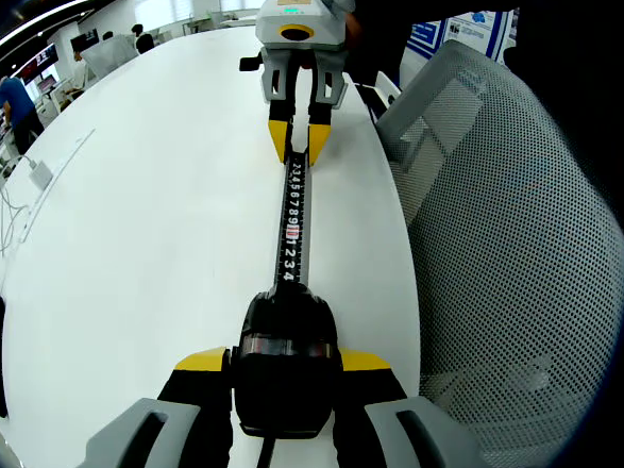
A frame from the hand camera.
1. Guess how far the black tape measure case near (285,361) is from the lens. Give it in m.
Depth: 0.077 meters.
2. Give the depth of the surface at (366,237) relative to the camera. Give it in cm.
Maybe 21.1 centimeters.
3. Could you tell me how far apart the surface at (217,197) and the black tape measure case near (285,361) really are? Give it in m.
It comes to 0.184 meters.
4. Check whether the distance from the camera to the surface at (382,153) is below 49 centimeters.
Yes.
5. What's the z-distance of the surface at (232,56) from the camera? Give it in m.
That's 0.493 meters.
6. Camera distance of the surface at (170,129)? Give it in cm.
It's roughly 27.4 centimeters from the lens.
